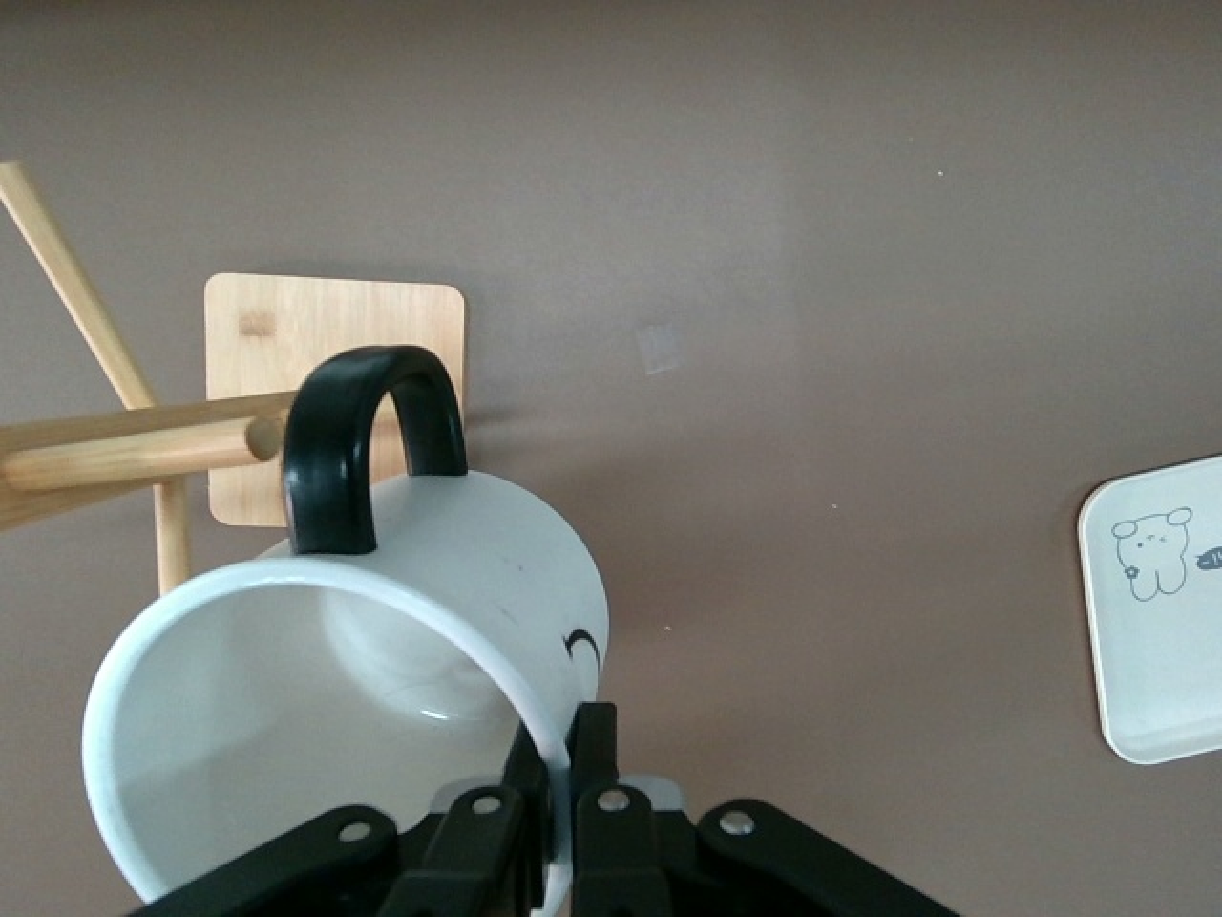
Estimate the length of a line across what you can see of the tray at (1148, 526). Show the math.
Actual size ≈ 22.0 cm
Edge pixels: (1150, 472), (1150, 763)
Size in pixels = 763 − 472 = 291 px
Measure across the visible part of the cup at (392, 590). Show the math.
Actual size ≈ 10.3 cm
Edge pixels: (103, 662), (582, 543)
Size in pixels = √((582 − 103)² + (662 − 543)²) = 494 px
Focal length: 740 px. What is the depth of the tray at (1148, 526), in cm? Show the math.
Distance = focal length × actual size ÷ size in pixels = 740 × 22.0 ÷ 291 = 55.9 cm
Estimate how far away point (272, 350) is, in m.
0.47
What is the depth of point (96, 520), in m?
0.48
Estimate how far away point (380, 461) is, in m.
0.46
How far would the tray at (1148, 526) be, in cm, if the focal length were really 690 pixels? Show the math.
Distance = focal length × actual size ÷ size in pixels = 690 × 22.0 ÷ 291 = 52.2 cm
